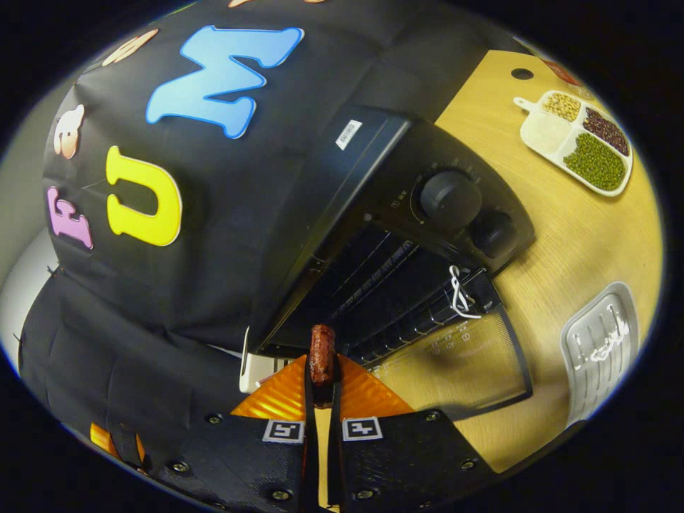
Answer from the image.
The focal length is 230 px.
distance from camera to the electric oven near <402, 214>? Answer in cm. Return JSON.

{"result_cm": 13.4}

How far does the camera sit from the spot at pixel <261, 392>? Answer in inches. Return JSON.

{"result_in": 3.3}

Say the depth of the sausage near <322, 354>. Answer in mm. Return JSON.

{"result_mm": 112}

